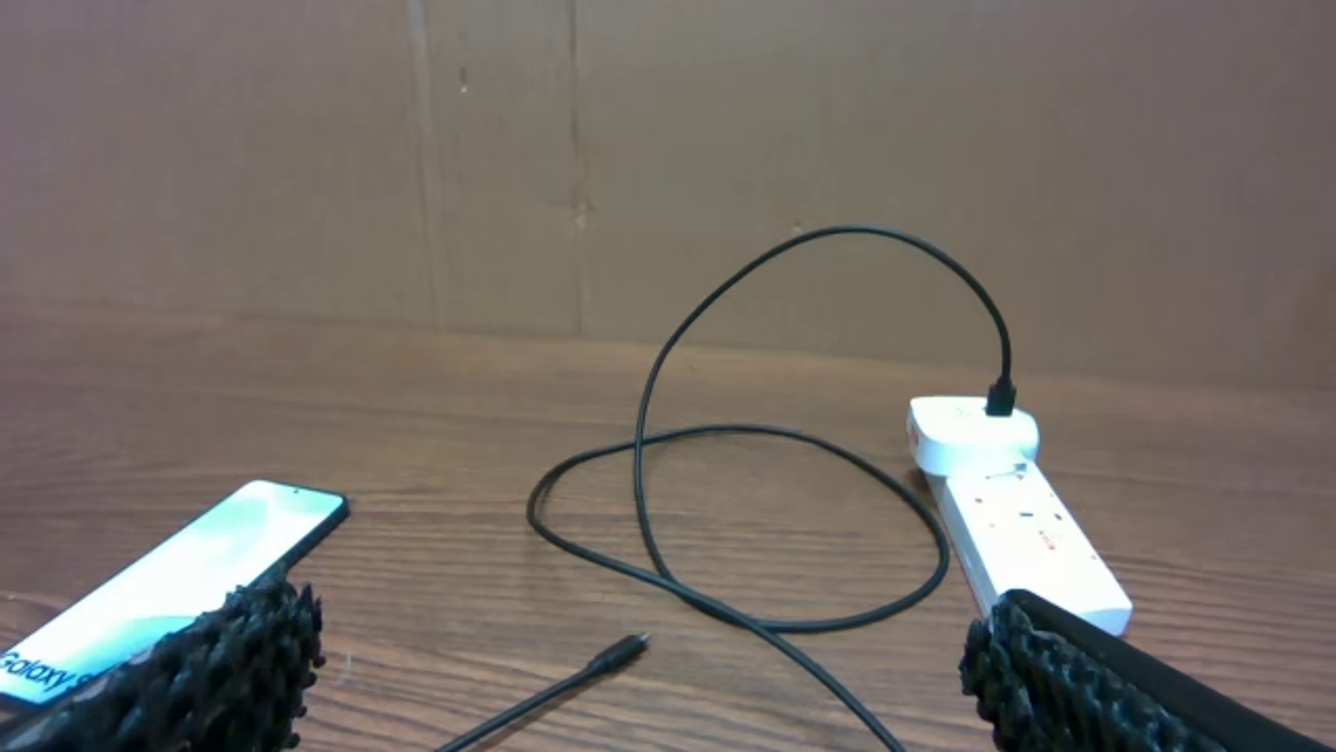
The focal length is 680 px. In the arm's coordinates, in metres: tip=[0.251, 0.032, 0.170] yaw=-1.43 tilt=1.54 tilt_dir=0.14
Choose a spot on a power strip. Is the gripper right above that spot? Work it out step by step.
Power strip: pixel (1023, 544)
Where the gripper would land: below the image
Error right in the image ≈ 0.186 m
Error up in the image ≈ 0.200 m
Image right, in the arm's axes = (cos(yaw), sin(yaw)) = (cos(-1.43), sin(-1.43)) = (0.140, -0.990)
Image up, in the arm's axes = (-sin(yaw), cos(yaw)) = (0.990, 0.140)
Move = error right * image right + error up * image up = 0.186 * (0.140, -0.990) + 0.200 * (0.990, 0.140) = (0.224, -0.156) m
New position = tip + move = (0.251, 0.032) + (0.224, -0.156) = (0.475, -0.124) m
Length of the move = sqrt(0.224^2 + (-0.156)^2) = 0.273 m
Lined up (within 0.02 m)? 0.273 >= 0.02, so no
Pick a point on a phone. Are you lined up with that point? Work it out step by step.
Phone: pixel (272, 521)
Where the gripper would land: below the image
Error right in the image ≈ -0.221 m
Error up in the image ≈ 0.235 m
Image right, in the arm's axes = (cos(yaw), sin(yaw)) = (cos(-1.43), sin(-1.43)) = (0.140, -0.990)
Image up, in the arm's axes = (-sin(yaw), cos(yaw)) = (0.990, 0.140)
Move = error right * image right + error up * image up = -0.221 * (0.140, -0.990) + 0.235 * (0.990, 0.140) = (0.202, 0.252) m
New position = tip + move = (0.251, 0.032) + (0.202, 0.252) = (0.453, 0.284) m
Length of the move = sqrt(0.202^2 + 0.252^2) = 0.323 m
Lined up (within 0.02 m)? 0.323 >= 0.02, so no
